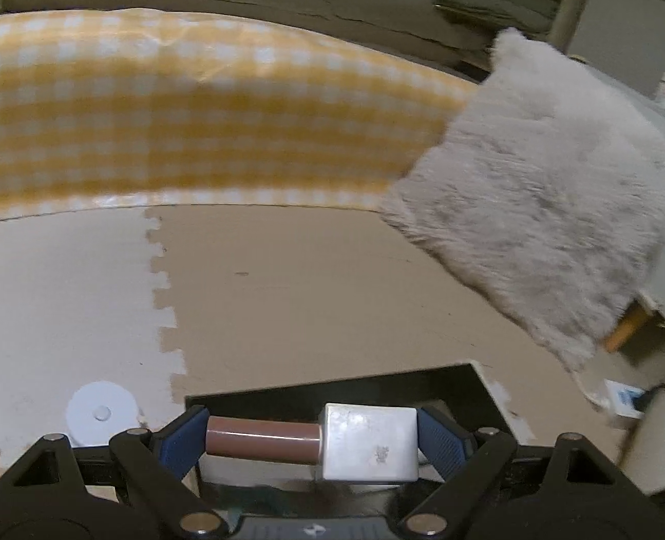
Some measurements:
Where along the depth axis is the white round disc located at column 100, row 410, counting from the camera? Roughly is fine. 0.20 metres
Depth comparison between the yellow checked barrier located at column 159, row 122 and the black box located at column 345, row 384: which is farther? The yellow checked barrier
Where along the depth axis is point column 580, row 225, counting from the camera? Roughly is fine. 0.38 metres
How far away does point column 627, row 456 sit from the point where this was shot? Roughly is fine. 0.29 metres
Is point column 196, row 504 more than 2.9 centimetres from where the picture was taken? Yep
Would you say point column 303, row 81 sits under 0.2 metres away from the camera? Nope
